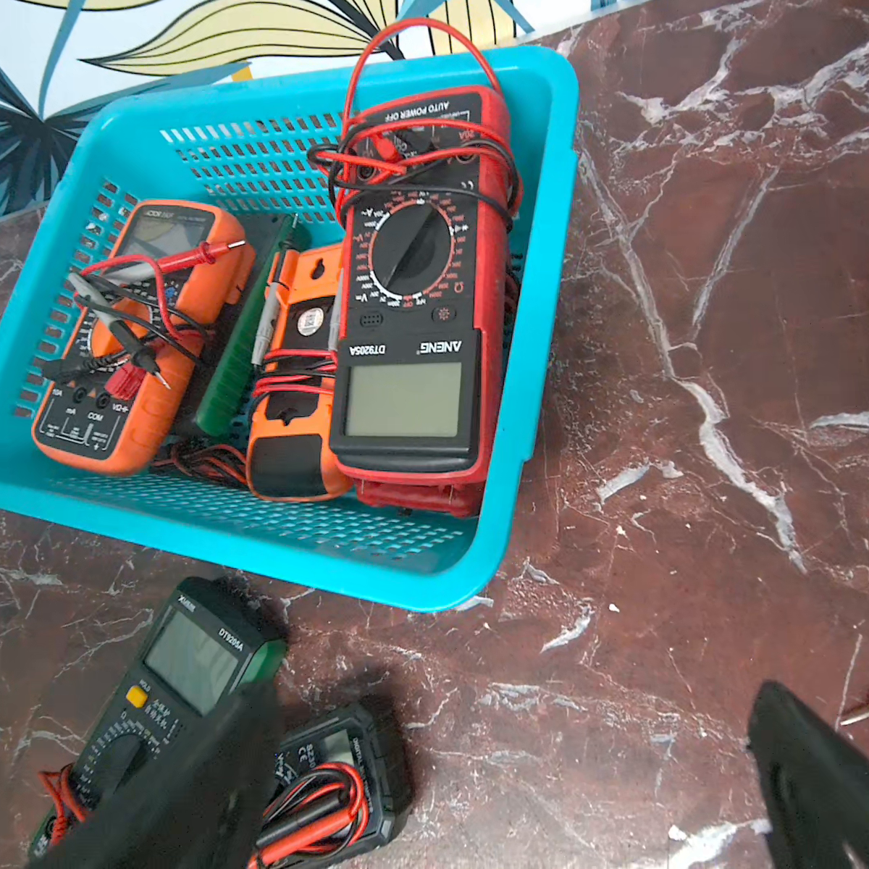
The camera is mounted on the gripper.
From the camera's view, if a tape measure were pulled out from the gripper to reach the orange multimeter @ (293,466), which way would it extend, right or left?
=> Left.
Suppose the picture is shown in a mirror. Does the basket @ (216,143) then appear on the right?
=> Yes.
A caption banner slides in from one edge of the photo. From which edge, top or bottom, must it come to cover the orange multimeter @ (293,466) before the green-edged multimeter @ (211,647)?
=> Top.
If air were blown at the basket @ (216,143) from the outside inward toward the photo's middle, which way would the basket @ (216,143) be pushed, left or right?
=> Right.
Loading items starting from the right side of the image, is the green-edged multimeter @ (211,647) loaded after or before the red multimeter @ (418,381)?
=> After.
